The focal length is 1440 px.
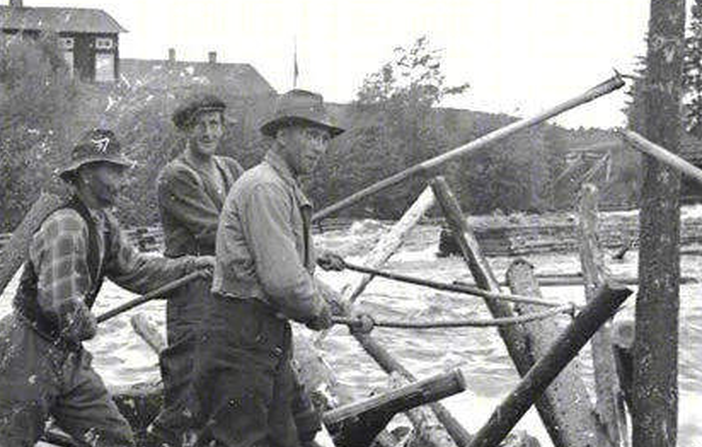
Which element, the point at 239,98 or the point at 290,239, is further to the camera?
the point at 239,98

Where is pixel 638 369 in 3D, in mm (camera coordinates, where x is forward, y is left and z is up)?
(5192, -1034, -525)

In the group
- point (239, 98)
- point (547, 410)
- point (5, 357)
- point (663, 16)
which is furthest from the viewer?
point (239, 98)

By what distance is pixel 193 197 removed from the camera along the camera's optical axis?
790 centimetres

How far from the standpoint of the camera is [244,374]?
5.79m

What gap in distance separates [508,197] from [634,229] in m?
21.9

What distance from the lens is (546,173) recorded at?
6882 cm

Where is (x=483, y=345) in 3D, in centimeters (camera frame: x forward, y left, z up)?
(1929, -177, -163)

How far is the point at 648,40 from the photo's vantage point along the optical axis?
5.19 m

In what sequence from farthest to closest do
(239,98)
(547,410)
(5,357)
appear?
(239,98) → (547,410) → (5,357)

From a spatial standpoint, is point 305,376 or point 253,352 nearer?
point 253,352

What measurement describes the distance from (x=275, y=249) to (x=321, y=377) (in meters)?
2.90

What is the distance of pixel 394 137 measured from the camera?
69951mm

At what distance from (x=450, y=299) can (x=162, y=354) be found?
19.2 metres

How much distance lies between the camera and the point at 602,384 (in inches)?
307

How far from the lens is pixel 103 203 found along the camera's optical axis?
6.54 m

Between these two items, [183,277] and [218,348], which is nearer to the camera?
[218,348]

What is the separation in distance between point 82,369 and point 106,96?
55690 mm

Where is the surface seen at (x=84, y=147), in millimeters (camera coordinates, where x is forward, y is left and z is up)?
(6400, 1190, 338)

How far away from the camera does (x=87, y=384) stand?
21.4ft

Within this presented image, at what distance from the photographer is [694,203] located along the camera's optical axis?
5793cm

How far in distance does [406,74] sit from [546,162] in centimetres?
929

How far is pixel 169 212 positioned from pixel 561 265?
105 feet
